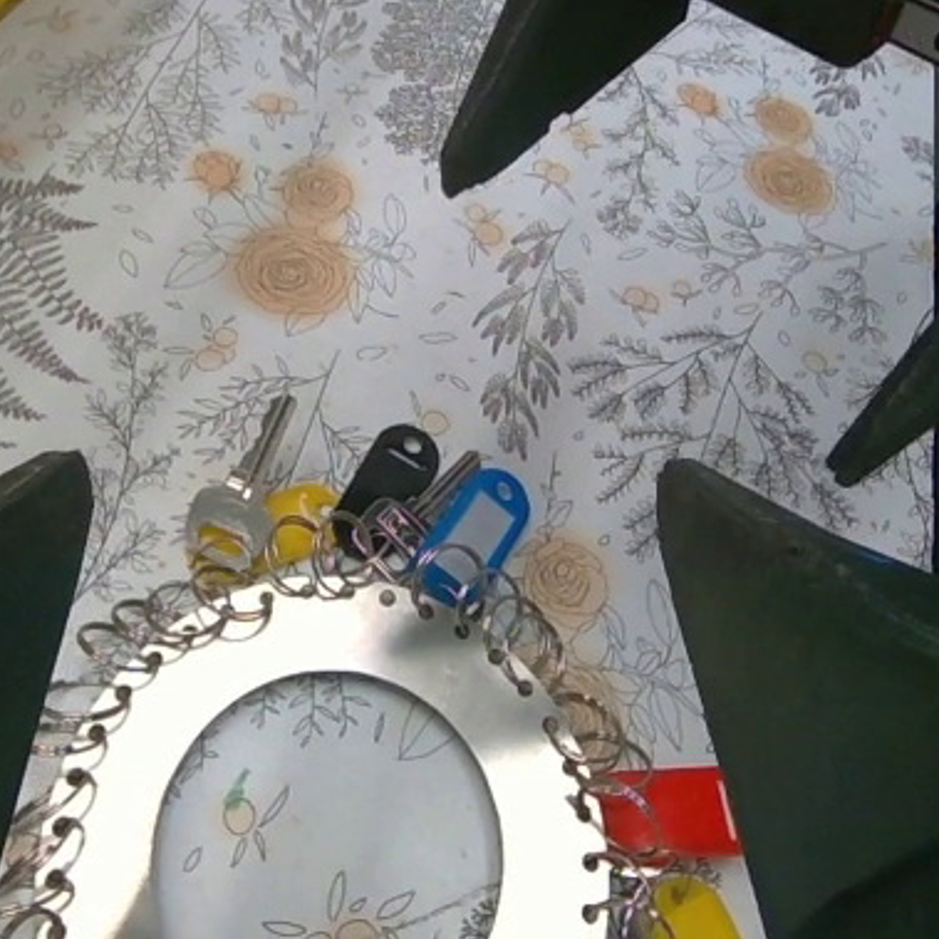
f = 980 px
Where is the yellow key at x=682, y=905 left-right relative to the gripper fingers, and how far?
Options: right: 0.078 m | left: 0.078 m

right: 0.078 m

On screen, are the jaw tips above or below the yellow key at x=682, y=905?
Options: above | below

above

